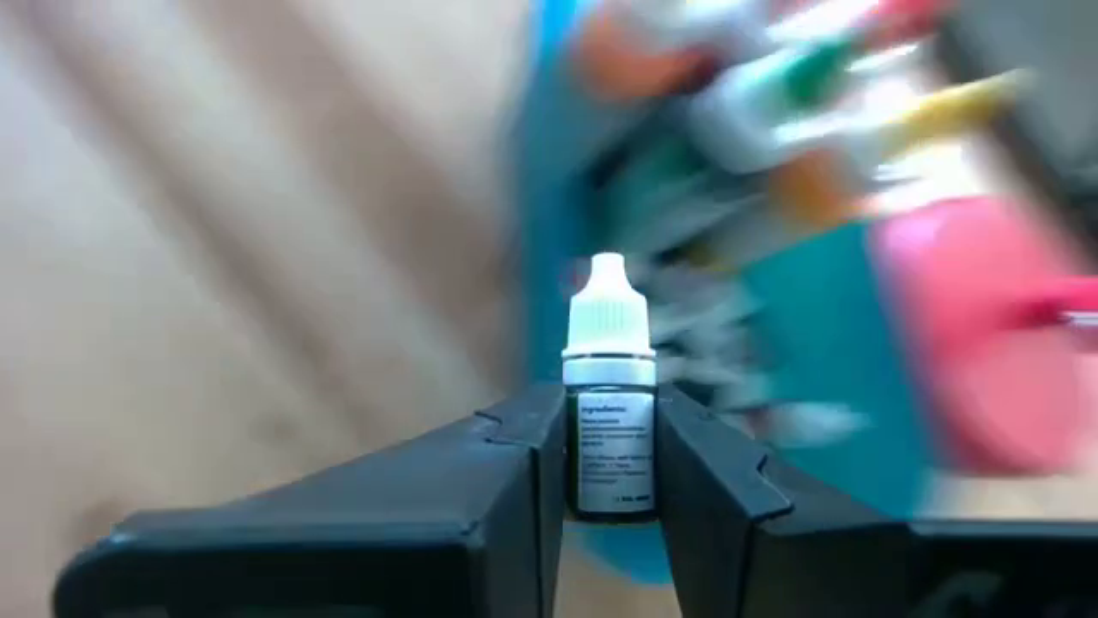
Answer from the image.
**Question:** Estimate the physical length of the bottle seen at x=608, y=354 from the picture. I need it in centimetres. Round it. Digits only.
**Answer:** 5

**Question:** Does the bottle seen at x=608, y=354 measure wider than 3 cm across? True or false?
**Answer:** false

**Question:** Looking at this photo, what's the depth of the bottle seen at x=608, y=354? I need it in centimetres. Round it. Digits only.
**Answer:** 10

